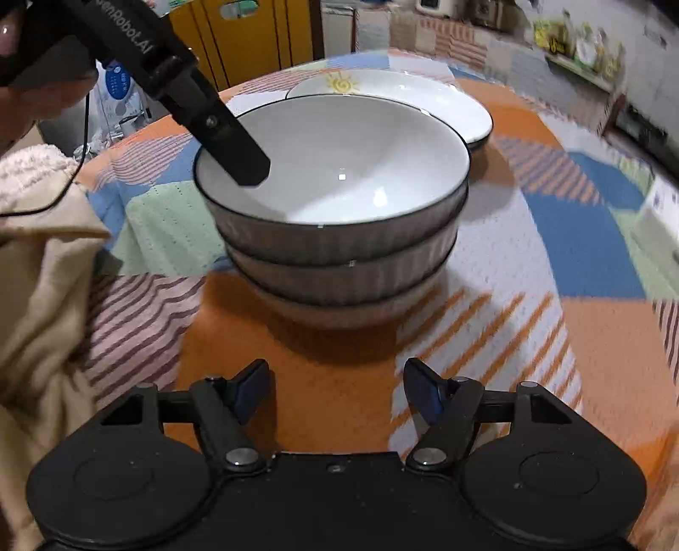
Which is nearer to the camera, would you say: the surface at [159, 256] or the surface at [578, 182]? surface at [159, 256]
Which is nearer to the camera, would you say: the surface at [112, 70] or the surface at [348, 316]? surface at [348, 316]
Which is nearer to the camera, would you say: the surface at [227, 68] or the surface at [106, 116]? surface at [227, 68]
